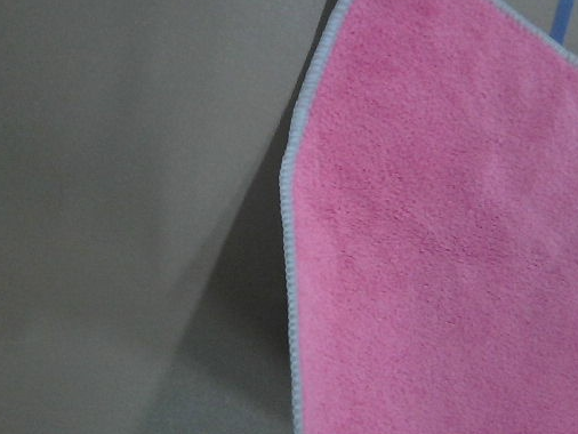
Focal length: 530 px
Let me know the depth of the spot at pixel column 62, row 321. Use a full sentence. The z-distance from the camera to the spot at pixel column 62, row 321 is 19.0 cm.
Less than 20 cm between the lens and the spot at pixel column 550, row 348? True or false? False
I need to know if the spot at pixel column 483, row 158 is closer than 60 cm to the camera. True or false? True
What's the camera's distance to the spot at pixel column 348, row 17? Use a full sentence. The depth of the spot at pixel column 348, row 17 is 22.8 cm.
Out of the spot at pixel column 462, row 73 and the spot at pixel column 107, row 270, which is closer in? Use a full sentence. Out of the spot at pixel column 462, row 73 and the spot at pixel column 107, row 270, closest to the camera is the spot at pixel column 107, row 270.
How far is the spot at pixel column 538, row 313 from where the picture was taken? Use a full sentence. The camera sees the spot at pixel column 538, row 313 at a depth of 27.5 cm.
